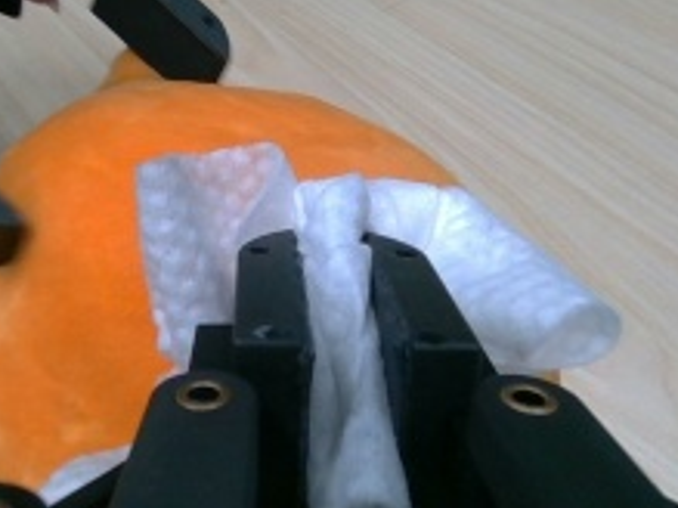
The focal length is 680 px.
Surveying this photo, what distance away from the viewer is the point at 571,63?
310 millimetres

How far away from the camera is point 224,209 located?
4.33 inches

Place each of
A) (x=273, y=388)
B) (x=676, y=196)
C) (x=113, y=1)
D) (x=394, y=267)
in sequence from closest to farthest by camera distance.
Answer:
(x=273, y=388) → (x=394, y=267) → (x=113, y=1) → (x=676, y=196)

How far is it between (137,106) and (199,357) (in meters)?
0.064

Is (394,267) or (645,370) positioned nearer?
(394,267)

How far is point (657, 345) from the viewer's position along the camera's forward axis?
21.6 cm

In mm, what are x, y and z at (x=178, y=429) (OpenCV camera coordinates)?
(-15, 16, 62)

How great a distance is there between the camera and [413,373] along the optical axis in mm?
76

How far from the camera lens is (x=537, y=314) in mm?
104

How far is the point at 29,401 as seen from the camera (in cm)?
9.4

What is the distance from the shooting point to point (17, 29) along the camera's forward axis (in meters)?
0.320

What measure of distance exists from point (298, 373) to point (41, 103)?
259 mm

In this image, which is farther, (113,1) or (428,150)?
(428,150)

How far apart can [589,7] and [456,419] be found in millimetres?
318

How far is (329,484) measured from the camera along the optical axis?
79 mm

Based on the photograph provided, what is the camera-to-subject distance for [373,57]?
0.310 m

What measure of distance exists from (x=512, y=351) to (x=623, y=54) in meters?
0.255

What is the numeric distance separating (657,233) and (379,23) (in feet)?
0.530

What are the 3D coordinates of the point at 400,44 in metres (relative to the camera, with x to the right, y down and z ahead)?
(0.028, -0.098, 0.318)

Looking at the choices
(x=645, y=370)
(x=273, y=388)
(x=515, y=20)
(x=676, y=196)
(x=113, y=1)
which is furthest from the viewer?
(x=515, y=20)

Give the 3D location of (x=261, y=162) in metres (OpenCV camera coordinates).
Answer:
(-0.013, -0.015, 0.113)

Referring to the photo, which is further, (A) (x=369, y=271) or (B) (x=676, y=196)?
(B) (x=676, y=196)

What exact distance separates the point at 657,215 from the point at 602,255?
0.100 feet
